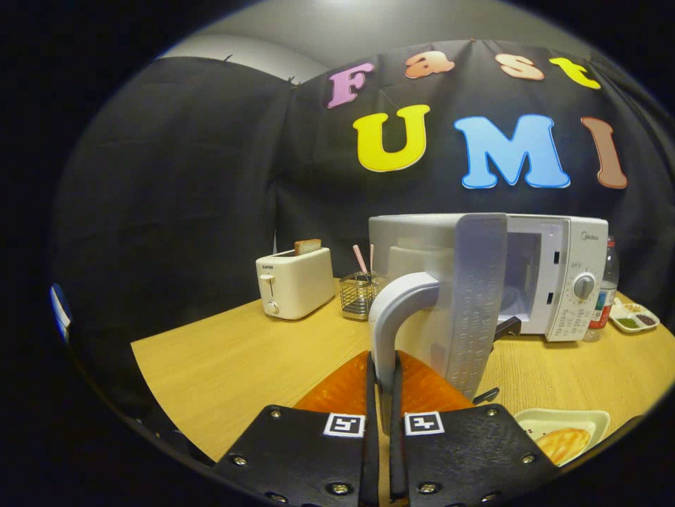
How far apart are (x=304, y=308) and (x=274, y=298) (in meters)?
0.076

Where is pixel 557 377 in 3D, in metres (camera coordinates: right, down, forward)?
(0.289, 0.199, 0.155)

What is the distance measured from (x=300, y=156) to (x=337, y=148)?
0.603 feet

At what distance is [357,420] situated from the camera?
62 mm

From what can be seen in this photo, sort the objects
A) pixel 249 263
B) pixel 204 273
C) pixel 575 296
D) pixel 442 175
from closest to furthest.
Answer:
pixel 575 296
pixel 442 175
pixel 204 273
pixel 249 263

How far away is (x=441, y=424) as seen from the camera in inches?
2.04

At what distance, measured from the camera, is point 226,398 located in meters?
0.248

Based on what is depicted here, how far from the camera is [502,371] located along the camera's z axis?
22.2 centimetres

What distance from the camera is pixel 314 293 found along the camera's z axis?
22.75 inches

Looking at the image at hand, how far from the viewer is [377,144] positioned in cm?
73.4

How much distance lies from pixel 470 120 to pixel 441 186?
29.2 cm

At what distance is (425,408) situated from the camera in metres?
0.070

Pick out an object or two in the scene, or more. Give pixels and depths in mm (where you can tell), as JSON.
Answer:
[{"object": "pale plate", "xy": [595, 419]}, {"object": "wooden table", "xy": [223, 366], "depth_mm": 338}, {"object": "white toaster", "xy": [294, 282], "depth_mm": 519}, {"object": "wire basket", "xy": [358, 294]}, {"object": "bottle", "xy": [606, 289]}, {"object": "white microwave", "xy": [560, 282], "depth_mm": 219}]

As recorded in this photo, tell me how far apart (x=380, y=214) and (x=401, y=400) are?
732 mm

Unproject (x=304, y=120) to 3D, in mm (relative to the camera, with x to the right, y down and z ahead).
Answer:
(-194, -714, 911)

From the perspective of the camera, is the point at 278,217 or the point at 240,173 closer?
the point at 240,173

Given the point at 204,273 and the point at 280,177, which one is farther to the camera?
the point at 280,177

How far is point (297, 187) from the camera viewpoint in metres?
0.941
